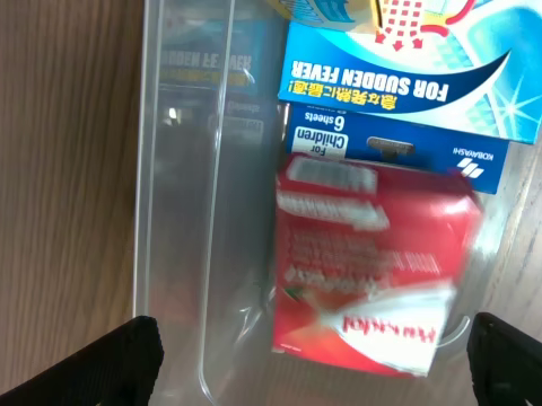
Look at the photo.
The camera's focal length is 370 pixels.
How much farther from the viewer is point (80,74) than point (346,40)? Report lengths in cm. Round it. Answer in JSON.
Answer:
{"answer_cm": 7}
Distance from camera to point (444,139) minus distance to point (429,292): what is it? Report lengths in cm. Round it. Answer in JSON.
Answer:
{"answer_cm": 2}
Under 7.4 cm from the camera, point (483,215)? Answer in JSON.
Answer:
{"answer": false}
camera to point (282,292) distance pls
Report lengths in cm. Round it. Answer in JSON.
Answer:
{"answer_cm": 14}
Depth reading at point (477,369)? Report lengths in cm. Round it. Answer in JSON.
Answer:
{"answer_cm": 9}
